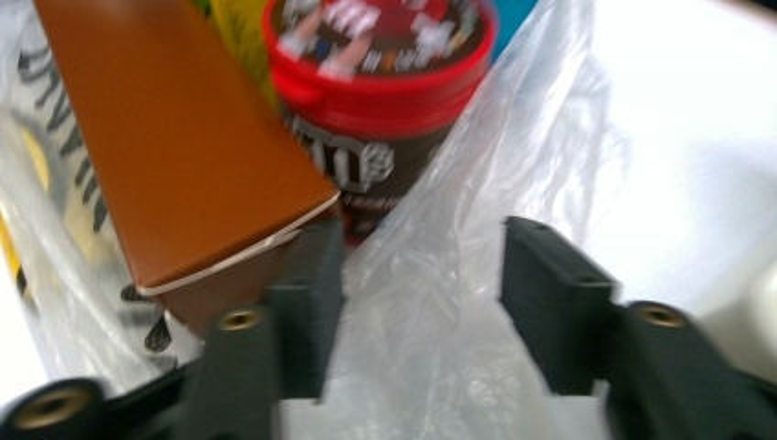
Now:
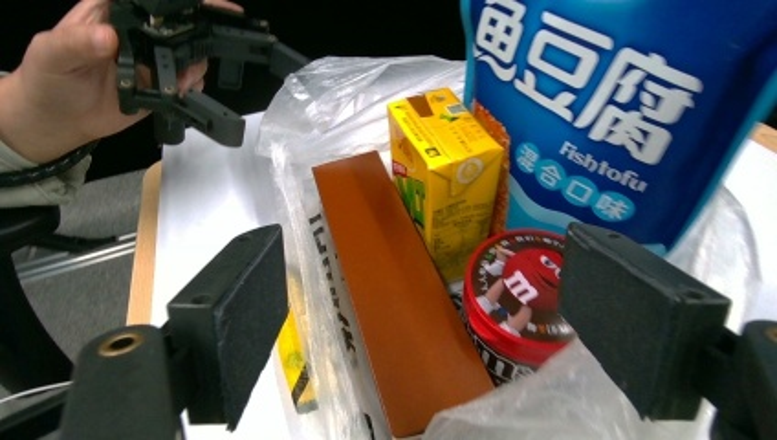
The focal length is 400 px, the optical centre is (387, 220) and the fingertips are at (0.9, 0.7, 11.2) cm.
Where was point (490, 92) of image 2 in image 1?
out of view
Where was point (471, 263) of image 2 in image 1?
[271, 6]
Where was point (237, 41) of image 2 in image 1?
out of view
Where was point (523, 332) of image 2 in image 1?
[356, 74]
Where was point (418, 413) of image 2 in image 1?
[193, 242]
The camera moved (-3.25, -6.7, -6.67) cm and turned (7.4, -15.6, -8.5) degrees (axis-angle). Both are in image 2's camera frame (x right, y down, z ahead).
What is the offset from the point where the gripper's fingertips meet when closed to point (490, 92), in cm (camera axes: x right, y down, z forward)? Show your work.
Match in image 1: out of view, so can't triangulate
Estimated depth ~ 21.4 cm
Right of the camera = (x - centre x) * depth / focal length = (490 - 387) * 21.4 / 400 = 5.5 cm
Down from the camera = (y - centre y) * depth / focal length = (92 - 220) * 21.4 / 400 = -6.8 cm
Offset = (right, down, depth) - fingertips = (5.5, -6.8, 21.4) - (0.9, 0.7, 11.2) = (4.6, -7.5, 10.2) cm
Between the fingers? no
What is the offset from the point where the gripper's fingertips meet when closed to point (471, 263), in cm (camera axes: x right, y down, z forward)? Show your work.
Match in image 1: (271, 6)
Lens distortion: small
Without the rotation = (271, 6) rotated by (-7.4, 15.6, 8.5) degrees = (412, 68)
Parallax in y = 68 - 263 = -195 px
Pixels from centre = 68 - 220 = -152 px
Depth = (focal length * move down - pixels from centre * move ahead) / parallax = (400 * (-6.7) - (-152) * (-6.67)) / (-195) = (-2680 - 1013.84) / (-195) = -3693.84 / (-195) = 18.9 cm
Right of the camera = (x - centre x) * depth / focal length = (471 - 387) * 18.9 / 400 = 4.0 cm
Down from the camera = (y - centre y) * depth / focal length = (263 - 220) * 18.9 / 400 = 2.0 cm
Offset = (right, down, depth) - fingertips = (4.0, 2.0, 18.9) - (0.9, 0.7, 11.2) = (3.1, 1.3, 7.7) cm
Between the fingers? no
